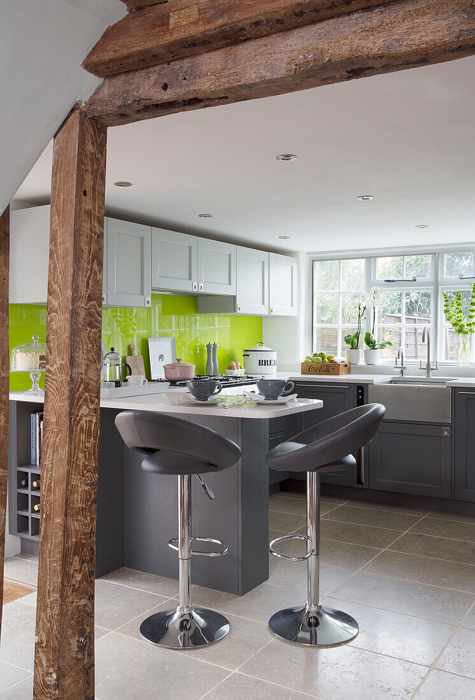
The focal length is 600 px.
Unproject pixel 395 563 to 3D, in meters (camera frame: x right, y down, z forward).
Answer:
(0.89, 1.21, 3.40)

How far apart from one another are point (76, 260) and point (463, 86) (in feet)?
5.05

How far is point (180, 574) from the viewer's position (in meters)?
2.61

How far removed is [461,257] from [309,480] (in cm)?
366

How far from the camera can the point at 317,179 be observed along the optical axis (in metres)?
3.47

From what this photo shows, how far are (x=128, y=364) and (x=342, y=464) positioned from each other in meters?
2.15

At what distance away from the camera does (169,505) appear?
3.21m

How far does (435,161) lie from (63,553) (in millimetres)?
2563

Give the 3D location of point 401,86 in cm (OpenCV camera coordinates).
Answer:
(60, -97, 222)

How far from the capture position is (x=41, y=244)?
12.1 ft

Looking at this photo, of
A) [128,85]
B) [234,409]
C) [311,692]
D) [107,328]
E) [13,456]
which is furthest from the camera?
[107,328]

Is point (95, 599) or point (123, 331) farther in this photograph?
point (123, 331)

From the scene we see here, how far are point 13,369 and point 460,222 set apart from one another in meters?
3.38

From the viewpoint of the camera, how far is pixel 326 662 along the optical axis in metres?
2.38

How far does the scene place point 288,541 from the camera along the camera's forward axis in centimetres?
375

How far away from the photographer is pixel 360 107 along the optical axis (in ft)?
7.97

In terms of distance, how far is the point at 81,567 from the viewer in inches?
74.2

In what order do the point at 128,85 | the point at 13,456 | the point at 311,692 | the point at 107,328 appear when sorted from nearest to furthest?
1. the point at 128,85
2. the point at 311,692
3. the point at 13,456
4. the point at 107,328

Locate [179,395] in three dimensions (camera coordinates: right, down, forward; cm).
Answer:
(-31, 24, 320)

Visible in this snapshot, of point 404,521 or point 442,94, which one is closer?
point 442,94

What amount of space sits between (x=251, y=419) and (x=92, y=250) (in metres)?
1.43

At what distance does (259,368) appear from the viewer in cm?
576

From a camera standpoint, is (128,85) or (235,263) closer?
(128,85)
